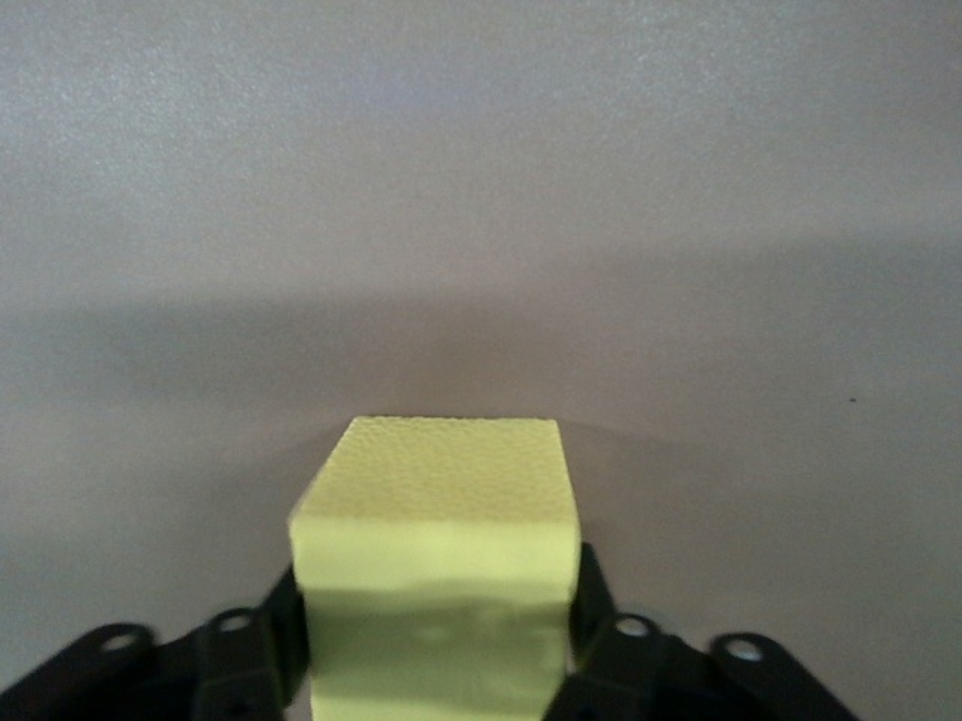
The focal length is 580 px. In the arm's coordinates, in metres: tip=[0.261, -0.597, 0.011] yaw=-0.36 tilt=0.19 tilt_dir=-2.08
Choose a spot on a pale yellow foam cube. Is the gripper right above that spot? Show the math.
Pale yellow foam cube: at (438, 579)
Where the gripper would land: (449, 587)
Gap right in the image ≈ 0.001 m
Gap up in the image ≈ 0.027 m
Image right, in the arm's axes = (cos(yaw), sin(yaw)) = (cos(-0.36), sin(-0.36)) = (0.936, -0.352)
Image up, in the arm's axes = (-sin(yaw), cos(yaw)) = (0.352, 0.936)
Move = gap right × image right + gap up × image up = 0.001 × (0.936, -0.352) + 0.027 × (0.352, 0.936) = (0.010, 0.025) m
New position = tip + move = (0.261, -0.597) + (0.010, 0.025) = (0.271, -0.572) m
Length of the move = √(0.010² + 0.025²) = 0.027 m
Lined up (within 0.02 m)? 0.027 ≥ 0.02, so no
